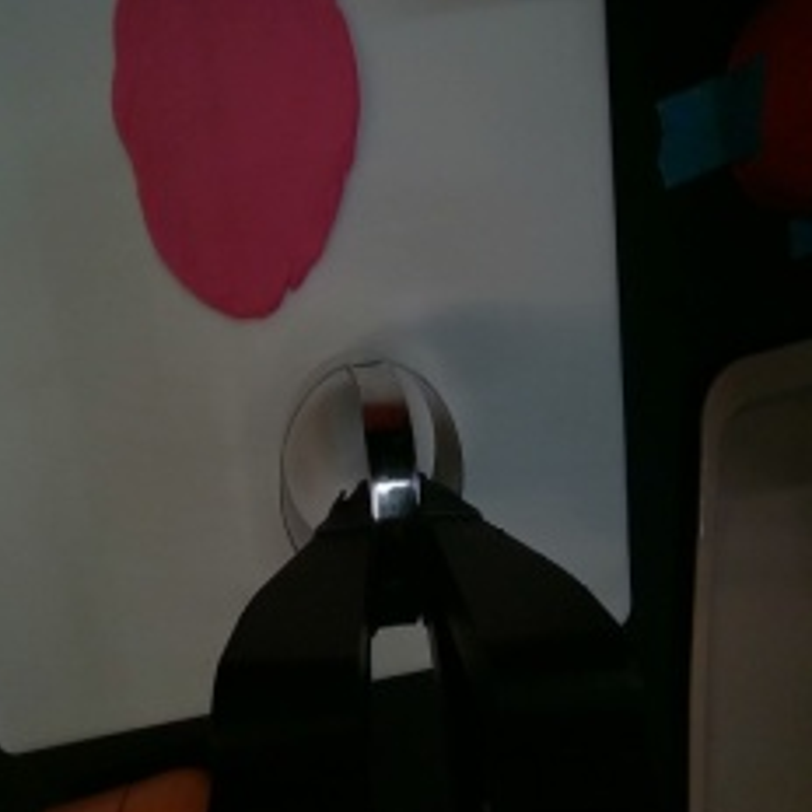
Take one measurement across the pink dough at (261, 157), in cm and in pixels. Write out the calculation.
True size ≈ 8.3 cm
Endpoints: (131, 157), (351, 157)
Apparent size = 351 − 131 = 220 px
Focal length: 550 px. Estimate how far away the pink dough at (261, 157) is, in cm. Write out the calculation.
Distance = focal length × true size ÷ apparent size = 550 × 8.3 ÷ 220 = 20.8 cm
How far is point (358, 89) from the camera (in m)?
0.204
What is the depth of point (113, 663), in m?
0.240
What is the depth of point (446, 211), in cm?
21.4
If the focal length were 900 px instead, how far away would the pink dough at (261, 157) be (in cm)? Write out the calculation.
Distance = focal length × true size ÷ apparent size = 900 × 8.3 ÷ 220 = 34.0 cm
